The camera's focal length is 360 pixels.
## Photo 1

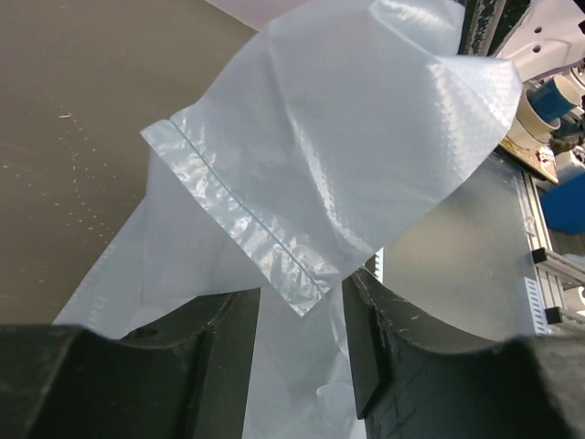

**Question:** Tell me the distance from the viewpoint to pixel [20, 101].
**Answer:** The depth is 376 mm.

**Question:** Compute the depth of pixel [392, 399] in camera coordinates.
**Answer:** 63 mm from the camera.

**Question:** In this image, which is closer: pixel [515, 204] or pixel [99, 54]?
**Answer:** Should be pixel [99, 54].

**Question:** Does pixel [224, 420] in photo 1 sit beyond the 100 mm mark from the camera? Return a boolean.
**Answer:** false

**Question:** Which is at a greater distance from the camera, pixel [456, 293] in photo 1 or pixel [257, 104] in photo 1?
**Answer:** Pixel [456, 293] in photo 1 is further away.

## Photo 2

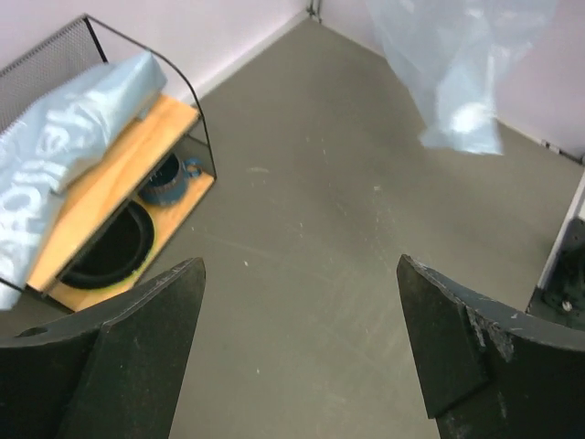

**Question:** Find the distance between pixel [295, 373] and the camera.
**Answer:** The camera is 499 mm from pixel [295, 373].

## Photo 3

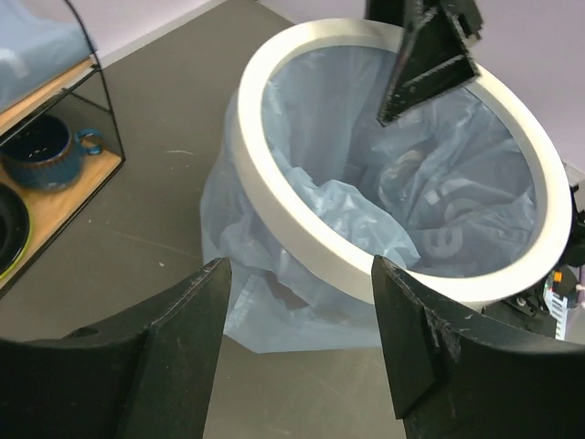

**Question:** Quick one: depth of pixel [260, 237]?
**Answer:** I'd estimate 231 mm.

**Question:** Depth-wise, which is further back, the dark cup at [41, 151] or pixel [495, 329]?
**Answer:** The dark cup at [41, 151], I'd say.

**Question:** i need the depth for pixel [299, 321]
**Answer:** That's 255 mm.

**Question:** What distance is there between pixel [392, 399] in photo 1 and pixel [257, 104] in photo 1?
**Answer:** It's about 64 mm.

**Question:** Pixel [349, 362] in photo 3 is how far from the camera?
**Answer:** It's 439 mm away.

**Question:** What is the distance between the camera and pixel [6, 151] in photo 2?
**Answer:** Depth: 361 mm.

